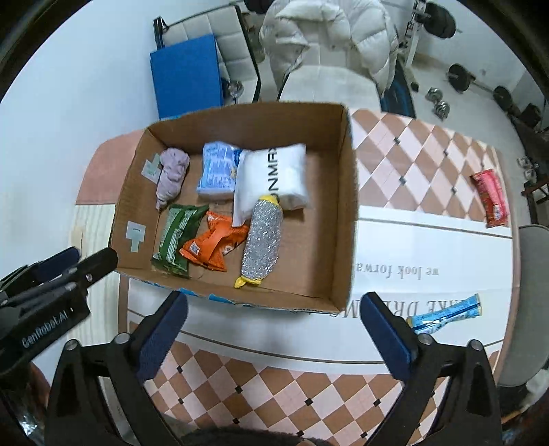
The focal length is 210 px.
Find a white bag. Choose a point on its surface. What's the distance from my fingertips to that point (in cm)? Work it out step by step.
Where the fingertips would meet: pixel (274, 290), depth ≈ 12.9 cm
White bag: pixel (271, 175), depth ≈ 26.4 cm
Forward = object depth - fingertip depth = 26.4 - 12.9 = 13.5 cm
Right of the fingertips ≈ -0.2 cm
Down from the fingertips ≈ -11.0 cm
Straight-line distance = √(forward² + right² + down²) = √(13.5² + (-0.2)² + (-11.0)²) = 17.4 cm
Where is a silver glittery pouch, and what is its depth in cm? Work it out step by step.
Position in the image: (263, 240)
Opposite edges: (252, 285), (275, 194)
Apparent size = √((275 - 252)² + (285 - 194)²) = 94 px
Physical size ≈ 12.0 cm
Depth = focal length × physical size / apparent size = 210 × 12.0 / 94 = 26.8 cm
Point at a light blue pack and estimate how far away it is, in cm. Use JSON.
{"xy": [217, 172], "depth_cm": 30.3}
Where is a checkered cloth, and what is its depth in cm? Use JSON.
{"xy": [275, 388], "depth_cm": 26.5}
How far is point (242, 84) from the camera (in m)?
0.773
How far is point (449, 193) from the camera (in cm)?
27.2
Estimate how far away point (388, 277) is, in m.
0.272
